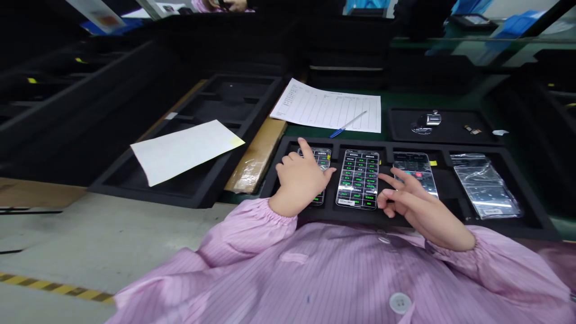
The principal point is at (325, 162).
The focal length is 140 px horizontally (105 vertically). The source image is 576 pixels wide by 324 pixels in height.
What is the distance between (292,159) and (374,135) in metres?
0.233

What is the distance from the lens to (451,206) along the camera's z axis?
0.813 feet

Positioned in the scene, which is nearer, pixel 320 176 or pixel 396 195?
pixel 396 195

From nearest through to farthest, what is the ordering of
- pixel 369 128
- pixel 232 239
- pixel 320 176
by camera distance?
1. pixel 232 239
2. pixel 320 176
3. pixel 369 128

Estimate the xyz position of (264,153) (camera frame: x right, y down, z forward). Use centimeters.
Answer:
(-14.0, -2.7, 32.9)

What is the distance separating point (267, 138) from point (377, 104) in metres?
0.347

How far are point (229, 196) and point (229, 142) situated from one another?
0.148 m

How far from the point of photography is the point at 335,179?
0.954ft

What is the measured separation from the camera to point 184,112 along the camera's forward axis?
376 millimetres

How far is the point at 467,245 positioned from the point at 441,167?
198mm

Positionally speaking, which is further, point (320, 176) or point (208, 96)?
point (208, 96)

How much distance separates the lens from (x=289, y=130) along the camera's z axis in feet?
1.246

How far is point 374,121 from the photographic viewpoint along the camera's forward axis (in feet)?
1.302

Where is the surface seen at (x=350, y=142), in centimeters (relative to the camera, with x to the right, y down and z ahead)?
(5.8, -6.0, 33.0)

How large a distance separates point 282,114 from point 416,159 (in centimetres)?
35.7

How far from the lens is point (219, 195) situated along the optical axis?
0.925ft

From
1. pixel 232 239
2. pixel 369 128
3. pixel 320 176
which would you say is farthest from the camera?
pixel 369 128

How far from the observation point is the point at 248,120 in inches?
13.15

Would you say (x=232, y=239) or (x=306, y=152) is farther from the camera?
(x=306, y=152)

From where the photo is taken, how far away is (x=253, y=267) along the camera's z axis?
16.1 cm

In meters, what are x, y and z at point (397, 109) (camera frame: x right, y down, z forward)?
(0.198, -0.190, 0.391)

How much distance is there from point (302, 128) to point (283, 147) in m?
0.104

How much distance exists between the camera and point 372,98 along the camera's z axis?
45.5 centimetres
